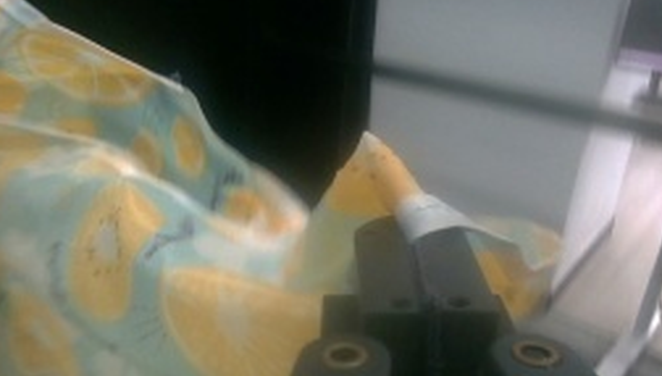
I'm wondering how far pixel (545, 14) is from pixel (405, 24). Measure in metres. 0.37 m
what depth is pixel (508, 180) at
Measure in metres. 1.77 m
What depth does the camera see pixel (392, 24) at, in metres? 1.61 m
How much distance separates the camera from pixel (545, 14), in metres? 1.39 m
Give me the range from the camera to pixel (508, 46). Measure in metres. 1.46 m
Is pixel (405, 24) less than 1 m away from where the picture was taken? No
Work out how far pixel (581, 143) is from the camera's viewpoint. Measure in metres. 1.62 m
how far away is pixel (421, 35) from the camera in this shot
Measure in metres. 1.58 m
